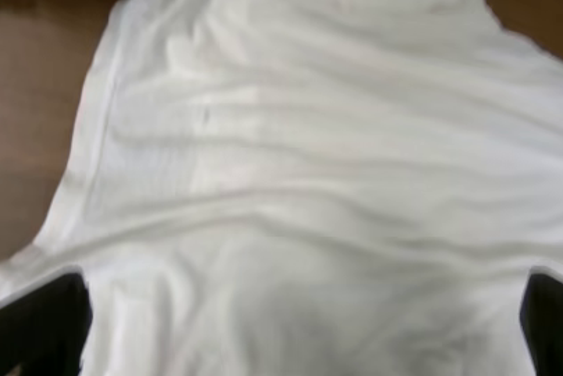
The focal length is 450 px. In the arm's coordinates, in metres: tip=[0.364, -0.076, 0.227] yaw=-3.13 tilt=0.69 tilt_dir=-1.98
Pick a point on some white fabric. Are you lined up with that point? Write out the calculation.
White fabric: pixel (344, 156)
Going straight down, the gripper lands at: (197, 232)
Offset right in the picture ≈ 0.113 m
Offset up in the picture ≈ 0.060 m
Picture right, in the arm's axes = (cos(yaw), sin(yaw)) = (cos(-3.13), sin(-3.13)) = (-1.000, -0.012)
Picture up, in the arm's axes = (-sin(yaw), cos(yaw)) = (0.012, -1.000)
Move = offset right × picture right + offset up × picture up = 0.113 × (-1.000, -0.012) + 0.060 × (0.012, -1.000) = (-0.112, -0.061) m
Goal = tip + move = (0.364, -0.076) + (-0.112, -0.061) = (0.252, -0.137) m
Distance to move = √((-0.112)² + (-0.061)²) = 0.128 m
Lined up (within 0.02 m)? 0.128 ≥ 0.02, so no
